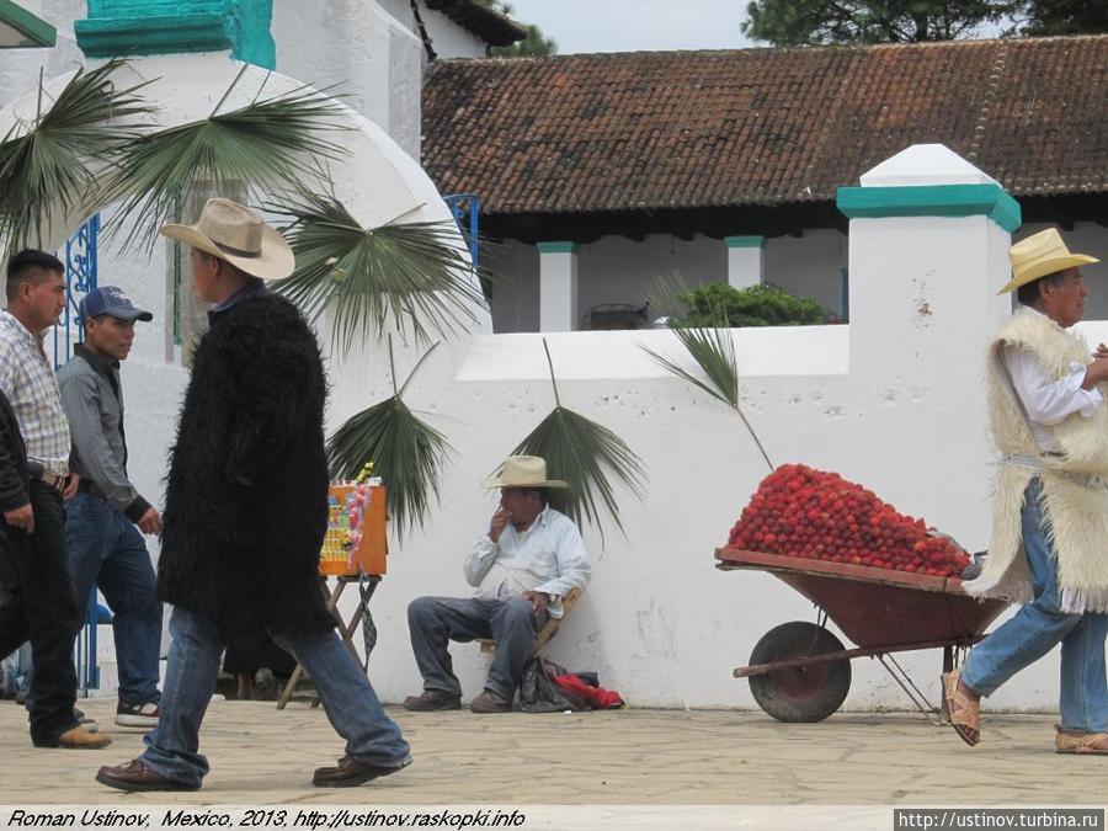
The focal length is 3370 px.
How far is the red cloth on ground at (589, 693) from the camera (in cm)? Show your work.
Edges: (553, 676), (621, 708)
True span ≈ 35.4 cm
Span in pixels = √((621 - 553)² + (708 - 676)²) = 75 px
Depth = focal length · true span / span in pixels = 3370 · 35.4 / 75 = 1590.6 cm
